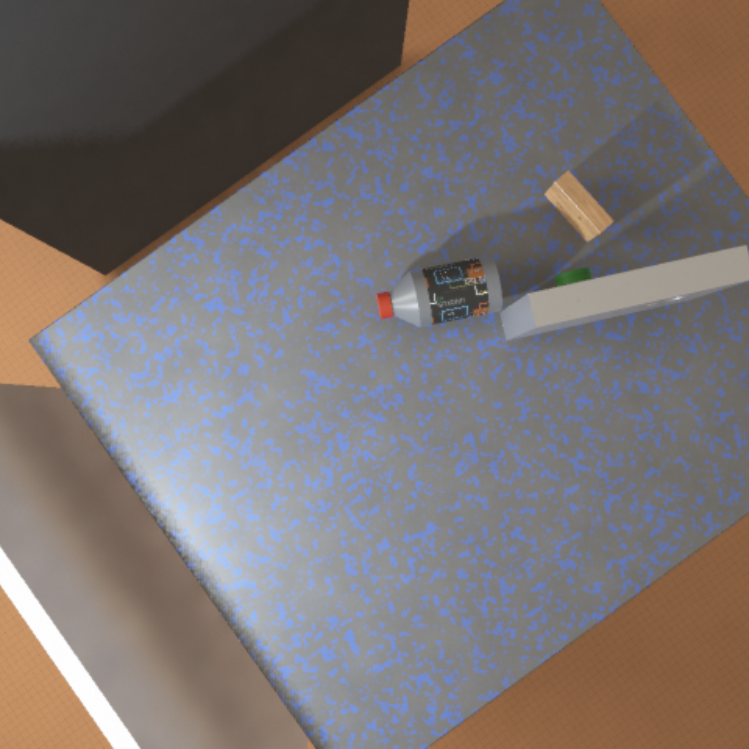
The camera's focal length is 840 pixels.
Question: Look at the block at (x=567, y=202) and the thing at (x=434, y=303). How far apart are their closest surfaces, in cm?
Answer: 10

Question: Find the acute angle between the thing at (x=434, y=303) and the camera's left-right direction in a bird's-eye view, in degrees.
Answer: 11

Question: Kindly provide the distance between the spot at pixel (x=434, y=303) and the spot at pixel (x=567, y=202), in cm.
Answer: 19

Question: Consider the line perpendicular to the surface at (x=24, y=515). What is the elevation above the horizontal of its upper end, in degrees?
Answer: 0

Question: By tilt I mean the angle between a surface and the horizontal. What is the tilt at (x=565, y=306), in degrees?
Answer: 0

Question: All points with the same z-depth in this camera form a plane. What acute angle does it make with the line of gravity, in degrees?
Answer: 87

